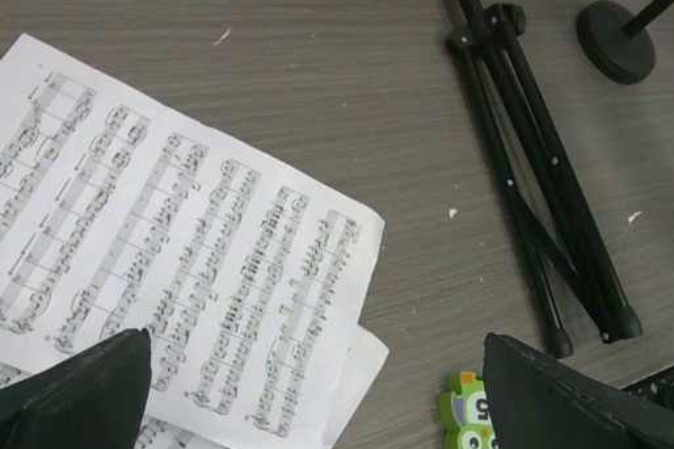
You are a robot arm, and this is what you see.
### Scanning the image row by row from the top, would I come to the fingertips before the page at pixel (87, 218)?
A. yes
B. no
B

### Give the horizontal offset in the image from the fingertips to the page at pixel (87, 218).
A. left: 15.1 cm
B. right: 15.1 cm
A

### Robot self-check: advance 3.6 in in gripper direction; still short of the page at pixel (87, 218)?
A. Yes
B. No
A

